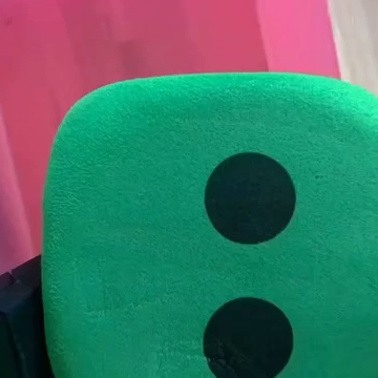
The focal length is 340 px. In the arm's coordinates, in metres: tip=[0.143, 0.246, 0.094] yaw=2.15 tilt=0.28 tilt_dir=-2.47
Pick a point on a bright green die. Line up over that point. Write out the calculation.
Bright green die: pixel (236, 231)
Going straight down, the gripper lands at: (229, 245)
Offset right in the picture ≈ -0.002 m
Offset up in the picture ≈ 0.015 m
Picture right, in the arm's axes = (cos(yaw), sin(yaw)) = (cos(2.15), sin(2.15)) = (-0.547, 0.837)
Picture up, in the arm's axes = (-sin(yaw), cos(yaw)) = (-0.837, -0.547)
Move = offset right × picture right + offset up × picture up = -0.002 × (-0.547, 0.837) + 0.015 × (-0.837, -0.547) = (-0.011, -0.010) m
Target = tip + move = (0.143, 0.246) + (-0.011, -0.010) = (0.132, 0.236) m
Length of the move = √((-0.011)² + (-0.010)²) = 0.015 m
Lined up to begin with (within 0.02 m)? 0.015 < 0.02, so yes
